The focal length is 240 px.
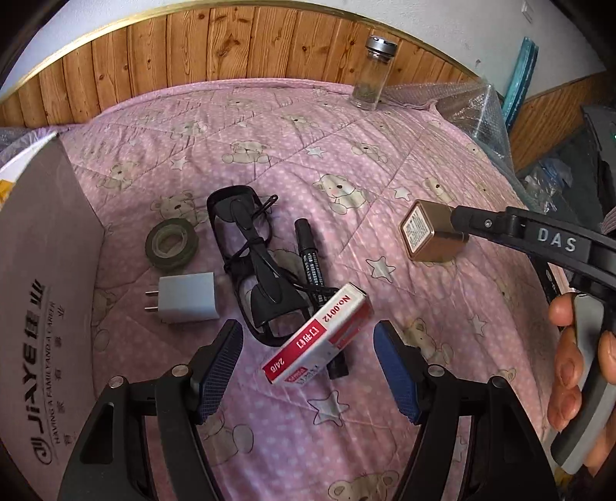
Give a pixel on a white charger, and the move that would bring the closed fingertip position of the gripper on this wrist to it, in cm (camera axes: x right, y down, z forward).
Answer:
[188,298], offset (-7.9, -1.0, 1.1)

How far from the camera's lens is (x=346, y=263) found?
0.666 feet

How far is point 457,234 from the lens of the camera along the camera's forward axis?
193mm

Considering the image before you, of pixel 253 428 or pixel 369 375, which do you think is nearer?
pixel 253 428

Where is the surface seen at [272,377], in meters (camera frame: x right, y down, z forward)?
(-0.019, 0.061, 0.114)

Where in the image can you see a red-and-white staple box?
(320, 335)

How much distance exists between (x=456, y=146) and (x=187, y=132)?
1.959 feet

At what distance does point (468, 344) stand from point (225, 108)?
48.8 centimetres

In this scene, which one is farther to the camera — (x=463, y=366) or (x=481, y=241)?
(x=481, y=241)

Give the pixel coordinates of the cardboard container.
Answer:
[46,289]

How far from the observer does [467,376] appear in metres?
0.160

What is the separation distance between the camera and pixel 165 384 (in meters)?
0.063

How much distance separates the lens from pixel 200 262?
0.586 feet

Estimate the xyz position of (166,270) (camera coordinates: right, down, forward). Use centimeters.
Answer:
(-11.4, 0.7, 16.7)

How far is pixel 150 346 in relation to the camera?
134 millimetres

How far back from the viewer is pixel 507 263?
0.257 m

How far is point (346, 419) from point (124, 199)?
298 millimetres

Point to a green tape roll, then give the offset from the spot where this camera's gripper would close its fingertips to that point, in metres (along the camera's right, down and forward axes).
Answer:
(172, 242), offset (-0.115, -0.051, 0.046)

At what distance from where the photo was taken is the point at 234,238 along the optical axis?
0.196m

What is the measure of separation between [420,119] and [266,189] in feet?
1.804

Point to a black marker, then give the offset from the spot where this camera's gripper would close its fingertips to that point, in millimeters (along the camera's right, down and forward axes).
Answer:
[312, 261], offset (4, -34, 56)

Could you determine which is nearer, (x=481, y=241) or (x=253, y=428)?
(x=253, y=428)
